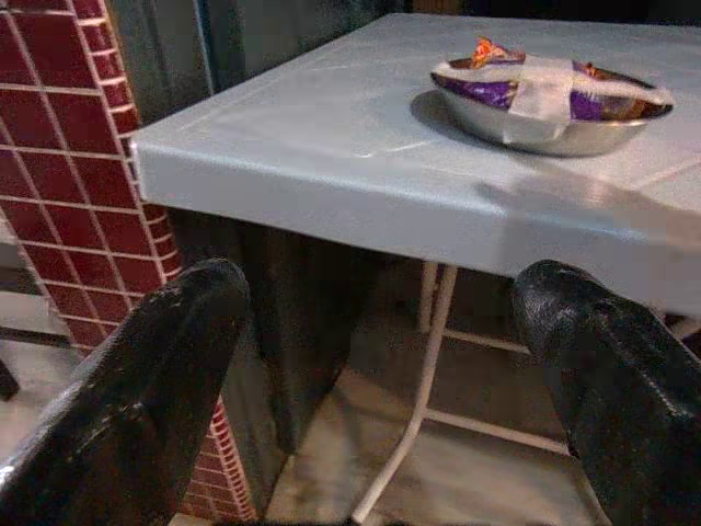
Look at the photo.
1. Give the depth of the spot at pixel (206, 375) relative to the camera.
About 7.8 cm.
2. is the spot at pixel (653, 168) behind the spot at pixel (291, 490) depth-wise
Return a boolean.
False
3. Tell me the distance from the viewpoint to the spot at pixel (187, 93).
Its depth is about 39.7 cm.
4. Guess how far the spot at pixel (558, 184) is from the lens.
Roughly 26.4 cm from the viewpoint.
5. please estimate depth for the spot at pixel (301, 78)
It's about 41.9 cm away.
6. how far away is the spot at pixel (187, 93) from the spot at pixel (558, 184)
Best guess: 31.7 cm.
